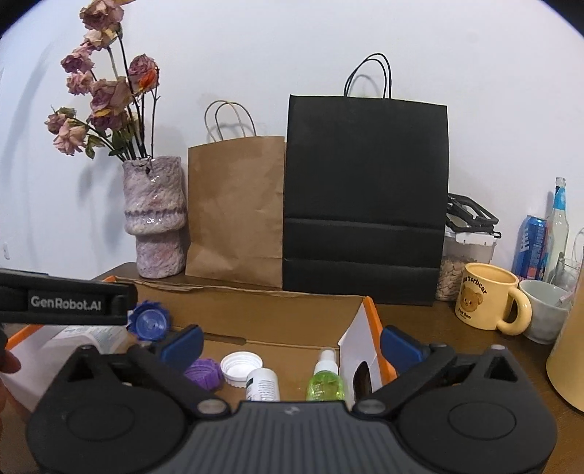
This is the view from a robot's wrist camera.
<question>I'd like the distance from the camera to the white bottle seen at <263, 383>. In centimetres, please.</question>
<answer>roughly 21.3 centimeters</answer>
<question>I'd like the distance from the camera to the yellow bear mug seen at <489, 301>. In centimetres, please.</question>
<answer>roughly 31.2 centimeters</answer>
<question>I'd like the distance from the camera to the green spray bottle seen at <325, 379>. In centimetres, please.</question>
<answer>roughly 21.8 centimeters</answer>
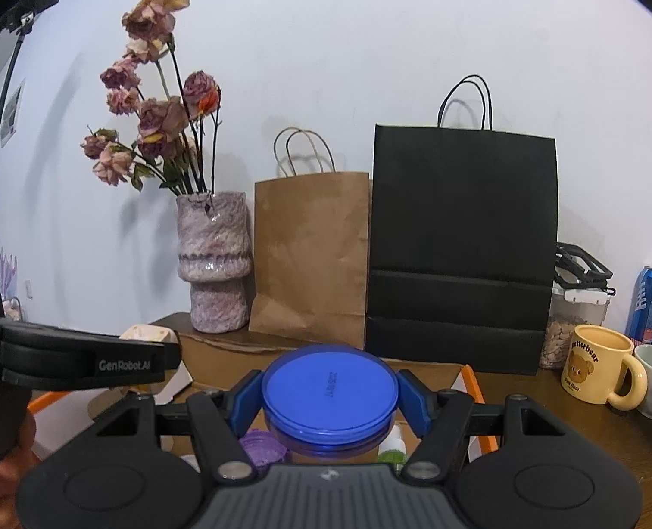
<question>I'd like the distance from the camera to point <578, 143>. In centimetres, please.</question>
<answer>roughly 39.7 centimeters</answer>
<question>I'd like the distance from the camera to the round blue-lidded plastic jar seen at <329, 388>. In centimetres, please.</question>
<answer>roughly 12.3 centimeters</answer>
<question>I'd like the distance from the camera to point <71, 351>. In centimetres, please.</question>
<answer>roughly 9.0 centimeters</answer>
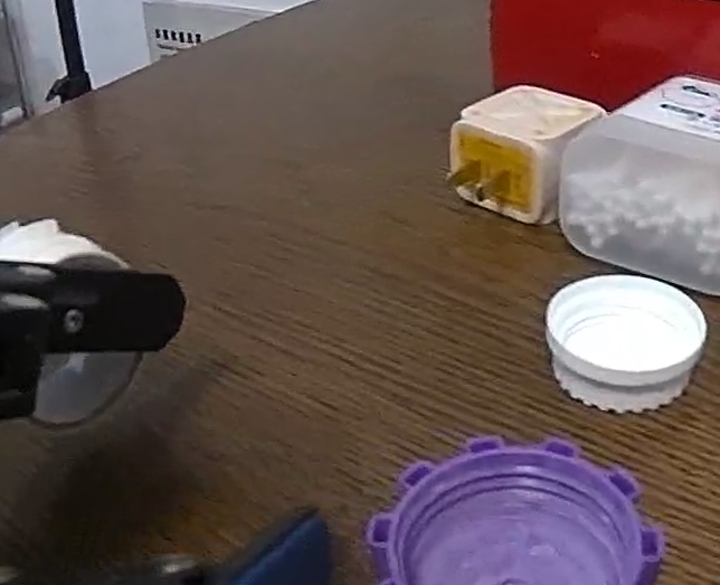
<question>I'd like the distance from the camera to point <145, 466>. In centimetres, please.</question>
<answer>roughly 20.6 centimeters</answer>
<question>I'd like the distance from the camera to point <499, 11>. In centimetres, please.</question>
<answer>roughly 33.0 centimeters</answer>
<question>I'd like the distance from the camera to point <179, 483>. In centimetres, please.</question>
<answer>roughly 19.9 centimeters</answer>
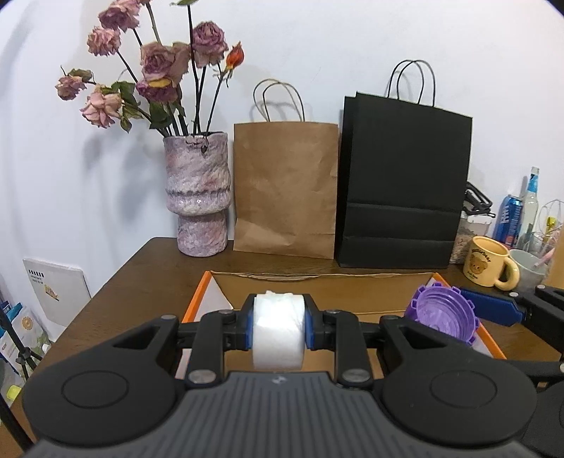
<question>I'd like the distance from the camera to the purple lid seen at <441, 317>. In centimetres, please.</question>
<answer>roughly 14.8 centimeters</answer>
<question>I'd like the distance from the camera to the black paper bag seen at <402, 183>. In centimetres, please.</question>
<answer>roughly 44.5 centimeters</answer>
<question>I'd like the distance from the camera to the white cylindrical roll seen at <279, 331>. In centimetres, please.</question>
<answer>roughly 10.9 centimeters</answer>
